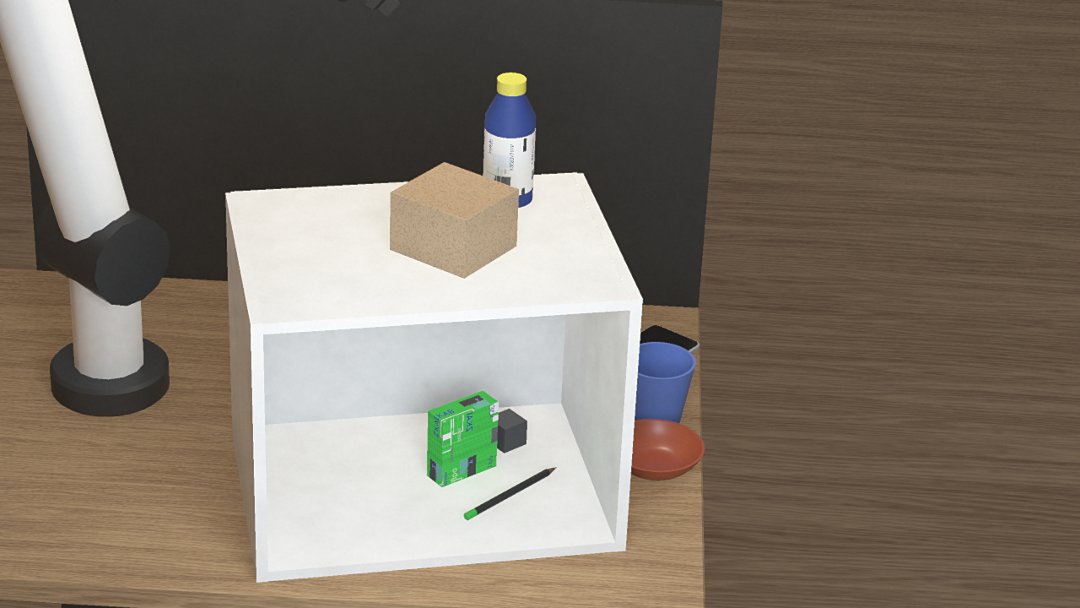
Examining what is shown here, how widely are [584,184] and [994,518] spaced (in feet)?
6.075

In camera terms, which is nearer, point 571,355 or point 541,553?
point 541,553

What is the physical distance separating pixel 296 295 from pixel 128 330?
41.1 cm

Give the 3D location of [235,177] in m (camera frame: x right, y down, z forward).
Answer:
(-0.402, -0.167, 3.220)

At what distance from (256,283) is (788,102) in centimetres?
345.2

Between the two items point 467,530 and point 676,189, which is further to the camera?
point 676,189

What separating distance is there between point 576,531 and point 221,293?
0.663 meters

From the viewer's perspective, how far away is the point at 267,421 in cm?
272.0

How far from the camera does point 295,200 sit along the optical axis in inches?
100.93

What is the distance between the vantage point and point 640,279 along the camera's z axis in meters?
3.266

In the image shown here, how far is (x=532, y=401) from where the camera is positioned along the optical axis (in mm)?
2777

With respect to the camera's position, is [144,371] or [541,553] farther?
[144,371]

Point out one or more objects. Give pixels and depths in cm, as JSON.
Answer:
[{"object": "pencil", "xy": [508, 493], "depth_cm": 260.8}, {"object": "cube", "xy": [510, 431], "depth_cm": 268.0}]

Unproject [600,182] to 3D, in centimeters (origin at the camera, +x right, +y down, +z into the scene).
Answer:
(7.9, -15.9, 319.8)

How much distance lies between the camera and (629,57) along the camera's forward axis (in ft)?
10.200

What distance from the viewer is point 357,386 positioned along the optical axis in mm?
2720

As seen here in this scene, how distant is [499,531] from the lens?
2.558 metres

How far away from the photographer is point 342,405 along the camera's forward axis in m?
2.729
